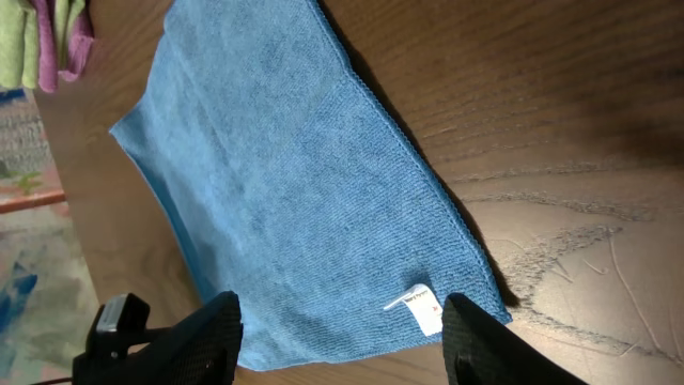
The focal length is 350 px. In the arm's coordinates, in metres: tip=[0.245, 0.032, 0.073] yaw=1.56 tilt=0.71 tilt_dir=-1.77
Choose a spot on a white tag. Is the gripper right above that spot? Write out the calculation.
White tag: pixel (419, 298)
Where the gripper would land: (462, 224)
Offset right in the image ~ -0.017 m
Offset up in the image ~ -0.047 m
Image right, in the arm's axes = (cos(yaw), sin(yaw)) = (cos(1.56), sin(1.56)) = (0.011, 1.000)
Image up, in the arm's axes = (-sin(yaw), cos(yaw)) = (-1.000, 0.011)
Move = offset right * image right + offset up * image up = -0.017 * (0.011, 1.000) + (-0.047) * (-1.000, 0.011) = (0.047, -0.018) m
Target = tip + move = (0.245, 0.032) + (0.047, -0.018) = (0.292, 0.014) m
Distance to move = sqrt(0.047**2 + (-0.018)**2) = 0.050 m
Lined up (within 0.02 m)? 0.050 >= 0.02, so no
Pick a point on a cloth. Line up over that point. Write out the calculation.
Cloth: pixel (316, 222)
Where the gripper would land: (462, 224)
Offset right in the image ~ -0.095 m
Offset up in the image ~ -0.026 m
Image right, in the arm's axes = (cos(yaw), sin(yaw)) = (cos(1.56), sin(1.56)) = (0.011, 1.000)
Image up, in the arm's axes = (-sin(yaw), cos(yaw)) = (-1.000, 0.011)
Move = offset right * image right + offset up * image up = -0.095 * (0.011, 1.000) + (-0.026) * (-1.000, 0.011) = (0.025, -0.095) m
Target = tip + move = (0.245, 0.032) + (0.025, -0.095) = (0.270, -0.063) m
Distance to move = sqrt(0.025**2 + (-0.095)**2) = 0.098 m
Lined up before the move (within 0.02 m)? 0.098 >= 0.02, so no
